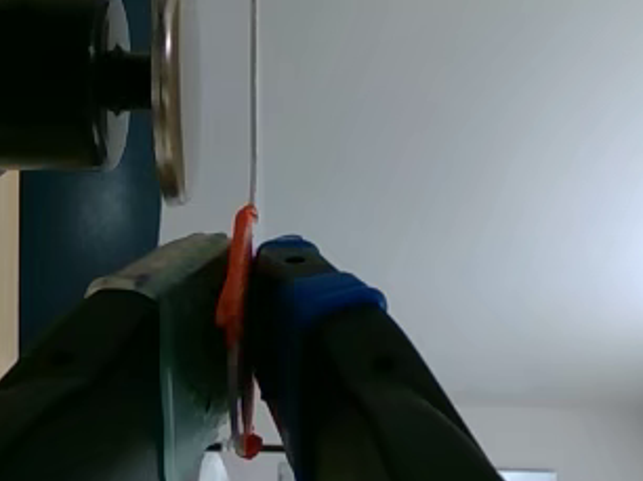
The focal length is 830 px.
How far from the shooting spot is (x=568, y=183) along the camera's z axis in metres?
1.546

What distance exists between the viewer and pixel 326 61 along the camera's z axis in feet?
4.200

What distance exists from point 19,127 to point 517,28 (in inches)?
45.43

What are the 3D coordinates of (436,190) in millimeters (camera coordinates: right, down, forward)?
(218, -96, 1572)

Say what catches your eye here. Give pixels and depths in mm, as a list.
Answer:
- metal top plate (169, 82): 138 mm

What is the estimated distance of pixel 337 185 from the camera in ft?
5.160

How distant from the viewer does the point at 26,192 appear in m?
0.561

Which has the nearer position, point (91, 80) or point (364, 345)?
point (364, 345)

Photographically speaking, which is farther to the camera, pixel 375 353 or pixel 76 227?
pixel 76 227

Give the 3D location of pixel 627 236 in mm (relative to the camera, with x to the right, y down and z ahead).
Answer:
(633, -9, 1699)

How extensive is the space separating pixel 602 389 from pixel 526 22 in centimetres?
155.6

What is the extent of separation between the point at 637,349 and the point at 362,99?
1255 mm

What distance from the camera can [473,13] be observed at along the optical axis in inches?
46.72

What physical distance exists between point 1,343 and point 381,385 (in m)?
0.458

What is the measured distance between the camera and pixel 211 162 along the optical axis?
1.510m

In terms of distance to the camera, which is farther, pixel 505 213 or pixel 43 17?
pixel 505 213

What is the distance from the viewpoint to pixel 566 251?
1.758 m

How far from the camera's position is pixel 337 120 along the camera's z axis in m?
1.399
